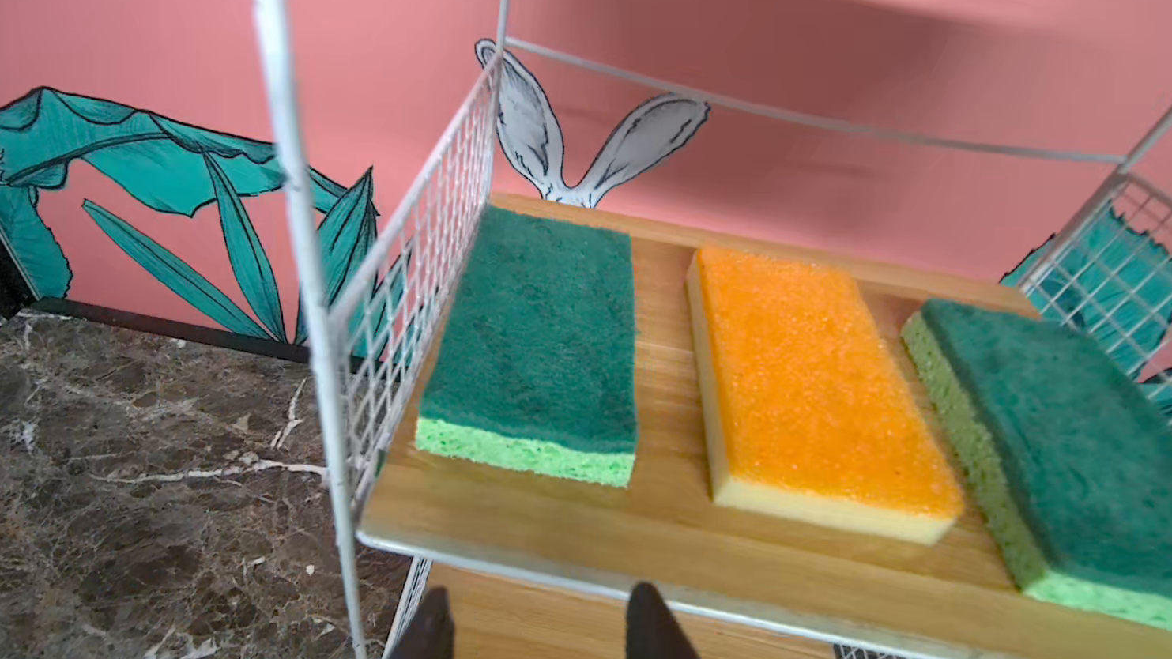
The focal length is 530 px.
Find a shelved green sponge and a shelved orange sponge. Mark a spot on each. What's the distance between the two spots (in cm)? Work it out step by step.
Shelved green sponge: pixel (526, 401), depth ≈ 16.9 cm
Shelved orange sponge: pixel (821, 445), depth ≈ 17.0 cm
Offset in the image plane ≈ 9.5 cm
Depth offset = 17.0 − 16.9 = 0.1 cm
Straight-line distance = √(offset in the image plane² + depth offset²) = √(9.5² + 0.1²) = 9.5 cm
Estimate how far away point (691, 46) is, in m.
0.35
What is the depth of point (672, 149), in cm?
39.6
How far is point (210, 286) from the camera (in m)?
0.52
